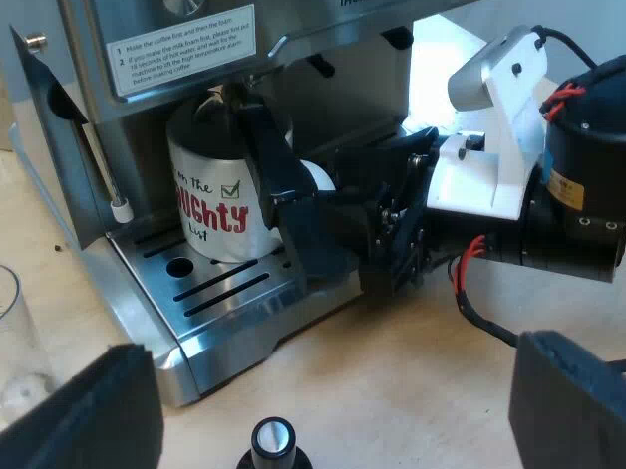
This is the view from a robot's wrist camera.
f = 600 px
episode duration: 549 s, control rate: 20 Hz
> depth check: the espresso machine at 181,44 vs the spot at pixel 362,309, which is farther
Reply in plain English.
Between the espresso machine at 181,44 and the spot at pixel 362,309, the more distant from the lens is the spot at pixel 362,309.
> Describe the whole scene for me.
A stainless steel coffee machine stands on a light wood-look surface, with a white mug with red and black lettering on its drip tray. A black robot arm with a white bracket and red wires reaches in from the right, its gripper at the mug. A clear glass is at the left edge, a black object with a silver top is at the bottom, and dark gripper fingers show in the lower corners.
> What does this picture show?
A black robot gripper is at a white printed mug on the drip tray of a stainless steel coffee machine.
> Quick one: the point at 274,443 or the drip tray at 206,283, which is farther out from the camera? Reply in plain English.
Measured from the camera, the farther of the drip tray at 206,283 and the point at 274,443 is the drip tray.
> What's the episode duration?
549 s
